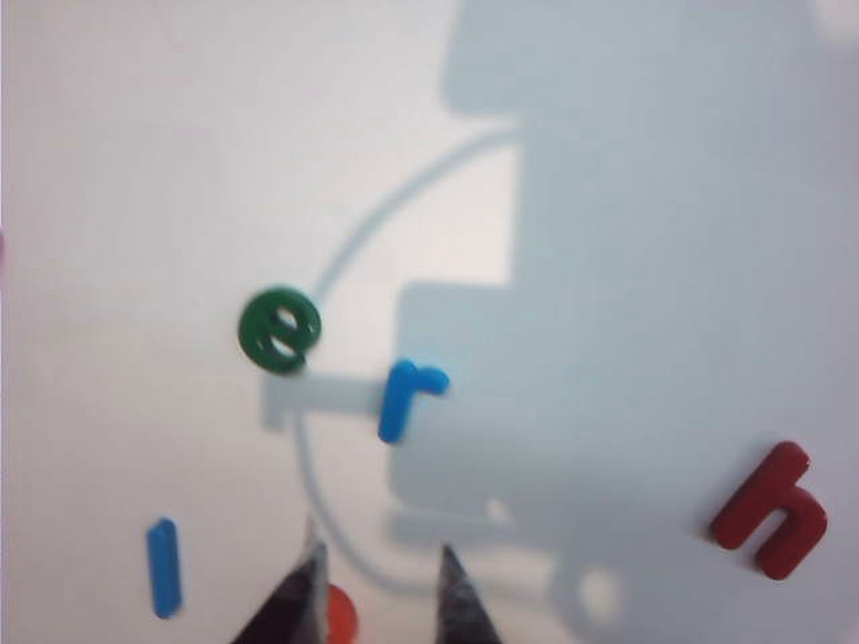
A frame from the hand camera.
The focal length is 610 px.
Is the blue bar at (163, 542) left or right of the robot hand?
Left.
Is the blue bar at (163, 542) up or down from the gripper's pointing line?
Down.
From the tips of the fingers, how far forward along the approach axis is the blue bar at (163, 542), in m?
0.065 m.
